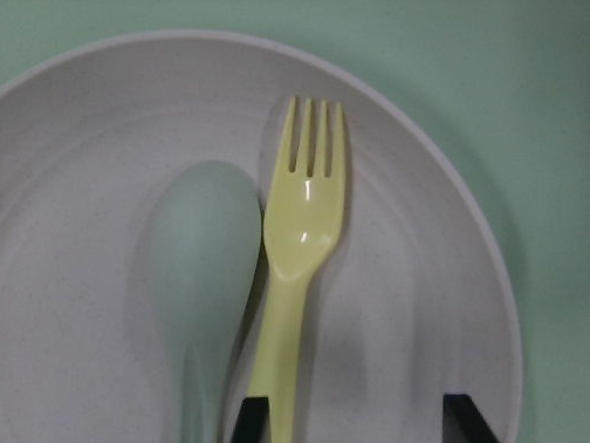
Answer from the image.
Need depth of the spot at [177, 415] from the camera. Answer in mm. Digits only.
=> 184
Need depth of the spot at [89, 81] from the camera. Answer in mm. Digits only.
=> 172
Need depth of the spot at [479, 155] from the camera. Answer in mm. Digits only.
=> 181
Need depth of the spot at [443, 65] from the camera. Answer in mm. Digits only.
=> 184
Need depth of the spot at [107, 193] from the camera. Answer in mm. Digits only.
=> 187
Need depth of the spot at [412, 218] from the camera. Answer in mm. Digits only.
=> 170
